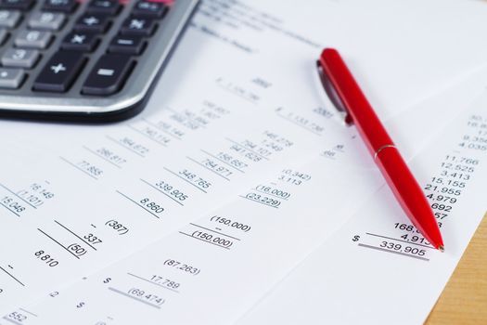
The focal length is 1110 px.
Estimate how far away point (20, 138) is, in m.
0.529
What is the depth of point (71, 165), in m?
0.511
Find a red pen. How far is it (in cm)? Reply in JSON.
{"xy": [381, 147], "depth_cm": 49.4}
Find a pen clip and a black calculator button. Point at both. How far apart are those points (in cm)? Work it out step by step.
Pen clip: at (333, 95), depth ≈ 54.2 cm
Black calculator button: at (59, 71), depth ≈ 53.7 cm
Offset in the image plane ≈ 13.4 cm
Depth offset = 54.2 - 53.7 = 0.5 cm
Total distance = sqrt(offset in the image plane^2 + depth offset^2) = sqrt(13.4^2 + 0.5^2) = 13.4 cm
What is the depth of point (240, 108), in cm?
53.9
